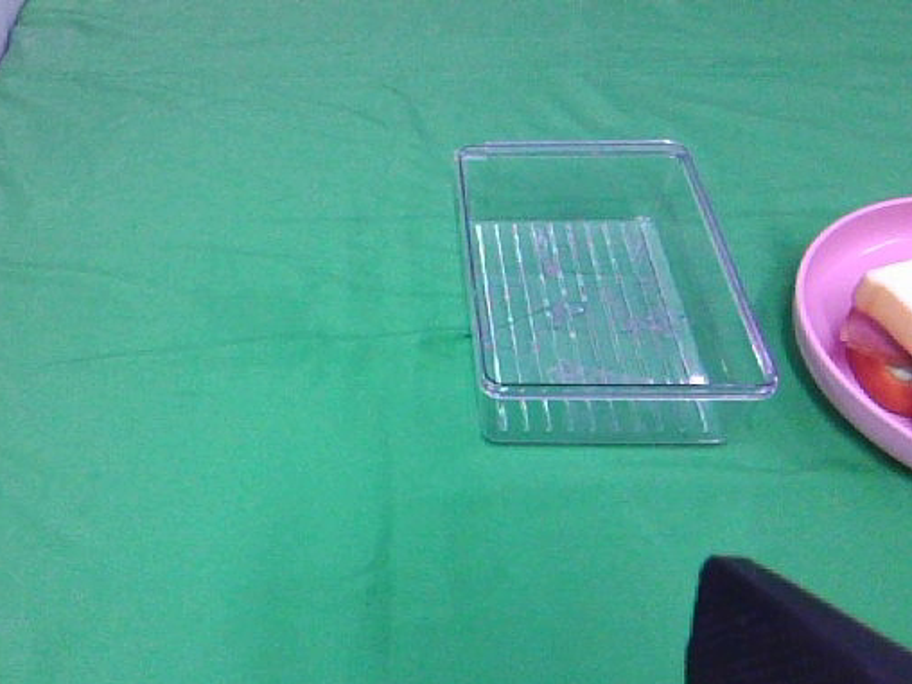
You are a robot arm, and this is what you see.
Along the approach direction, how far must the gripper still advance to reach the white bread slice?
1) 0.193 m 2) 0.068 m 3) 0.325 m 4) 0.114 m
3)
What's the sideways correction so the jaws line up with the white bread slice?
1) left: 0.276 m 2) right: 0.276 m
2)
